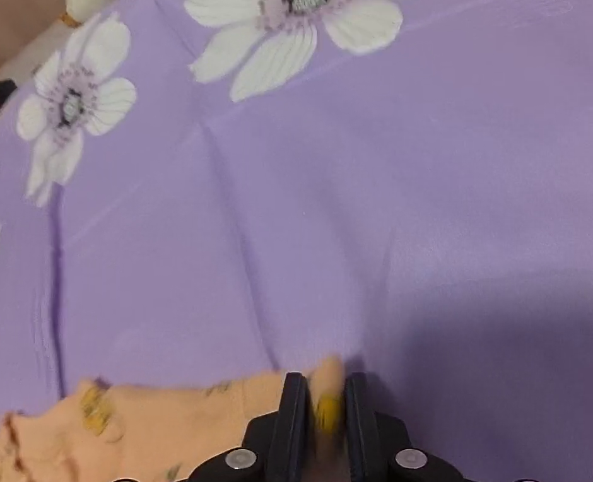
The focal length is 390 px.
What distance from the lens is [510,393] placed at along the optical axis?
0.095 m

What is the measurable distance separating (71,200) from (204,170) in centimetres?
17.2

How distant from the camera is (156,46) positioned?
0.340 meters

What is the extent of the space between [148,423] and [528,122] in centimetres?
20.4

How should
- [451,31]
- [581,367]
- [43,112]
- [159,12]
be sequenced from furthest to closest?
[43,112]
[159,12]
[451,31]
[581,367]

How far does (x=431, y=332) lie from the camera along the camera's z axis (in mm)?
116

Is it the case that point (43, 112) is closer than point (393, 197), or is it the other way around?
point (393, 197)

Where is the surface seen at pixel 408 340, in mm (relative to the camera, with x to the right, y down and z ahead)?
(36, 32, 118)

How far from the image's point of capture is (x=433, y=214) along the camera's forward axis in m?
0.137

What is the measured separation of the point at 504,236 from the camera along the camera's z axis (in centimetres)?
12.0

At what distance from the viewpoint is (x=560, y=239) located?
11.0 cm

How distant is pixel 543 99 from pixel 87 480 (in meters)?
0.274

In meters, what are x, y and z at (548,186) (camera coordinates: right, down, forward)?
(0.092, -0.023, 0.121)

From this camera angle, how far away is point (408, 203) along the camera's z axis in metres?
0.145

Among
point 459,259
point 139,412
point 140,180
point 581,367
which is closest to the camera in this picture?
point 581,367

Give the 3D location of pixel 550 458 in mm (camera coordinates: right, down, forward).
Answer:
(71, 60, 80)

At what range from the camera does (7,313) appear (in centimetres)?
28.7

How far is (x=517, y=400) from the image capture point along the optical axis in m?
0.093

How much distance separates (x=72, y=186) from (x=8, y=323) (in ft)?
0.454

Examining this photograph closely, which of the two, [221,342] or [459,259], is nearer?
[459,259]

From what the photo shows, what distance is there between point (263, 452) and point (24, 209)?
1.495 feet

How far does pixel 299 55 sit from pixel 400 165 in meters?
0.133

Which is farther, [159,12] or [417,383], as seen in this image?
[159,12]
